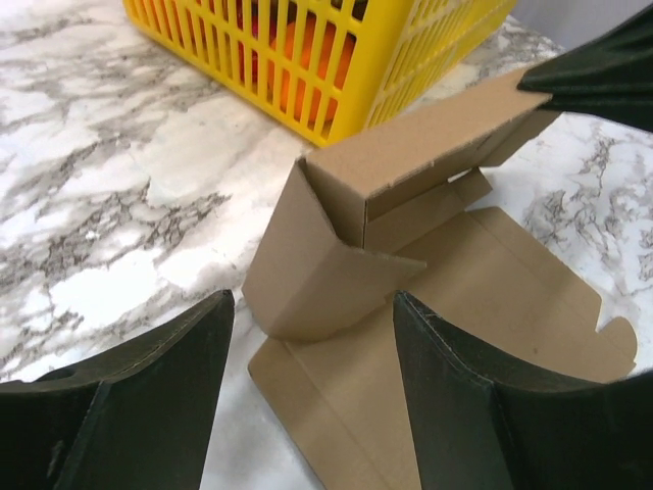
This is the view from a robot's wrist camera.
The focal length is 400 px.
My fingers vs the yellow basket seen at <365, 56>: how far apart, left to right, in m?
Answer:
0.029 right
Depth estimate for the box seen at <334, 276>, please. [m] Digits only.
Answer:
0.155
how far is the box seen at <334, 276> off the gripper centerline, left or right, in m?
Answer:
0.008 right
